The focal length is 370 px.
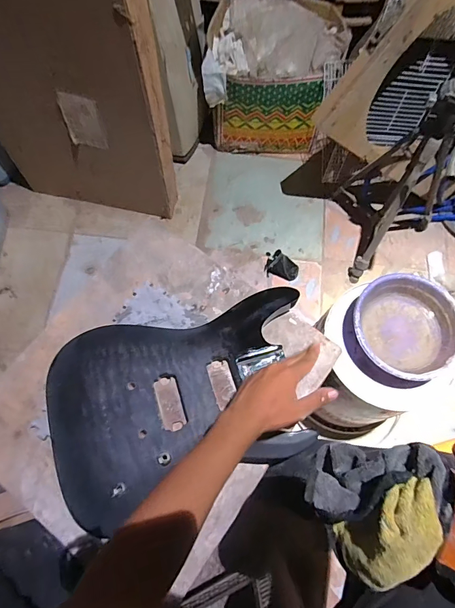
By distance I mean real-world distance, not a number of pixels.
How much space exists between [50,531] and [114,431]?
178 mm

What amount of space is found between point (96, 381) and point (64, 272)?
2.233ft

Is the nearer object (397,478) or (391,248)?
(397,478)

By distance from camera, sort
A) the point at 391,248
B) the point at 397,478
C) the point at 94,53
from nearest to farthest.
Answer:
the point at 397,478, the point at 94,53, the point at 391,248

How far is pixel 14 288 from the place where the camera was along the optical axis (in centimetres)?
112.9

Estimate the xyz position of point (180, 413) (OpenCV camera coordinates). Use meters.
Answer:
(-0.072, 0.168, 0.570)

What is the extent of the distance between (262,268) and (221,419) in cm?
76.8

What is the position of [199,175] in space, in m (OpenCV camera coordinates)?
(-0.094, -0.431, 1.264)

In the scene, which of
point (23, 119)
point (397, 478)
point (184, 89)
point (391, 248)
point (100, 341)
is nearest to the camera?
point (397, 478)

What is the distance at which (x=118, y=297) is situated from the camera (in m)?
0.69

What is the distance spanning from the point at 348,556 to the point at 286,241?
0.98 m

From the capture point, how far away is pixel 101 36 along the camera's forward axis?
2.343 feet

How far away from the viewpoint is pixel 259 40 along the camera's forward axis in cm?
111.7

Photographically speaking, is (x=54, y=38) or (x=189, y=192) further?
(x=189, y=192)

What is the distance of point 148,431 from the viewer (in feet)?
1.77

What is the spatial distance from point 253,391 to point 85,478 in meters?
0.28

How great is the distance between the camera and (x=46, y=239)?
3.860ft

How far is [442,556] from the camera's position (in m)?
0.28

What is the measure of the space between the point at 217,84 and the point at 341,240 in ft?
1.93

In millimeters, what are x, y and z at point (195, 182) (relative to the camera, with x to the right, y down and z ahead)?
(-106, -401, 1253)

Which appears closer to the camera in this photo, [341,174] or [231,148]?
[341,174]

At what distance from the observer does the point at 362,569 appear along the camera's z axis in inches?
12.04

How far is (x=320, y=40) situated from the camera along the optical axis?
3.564 ft
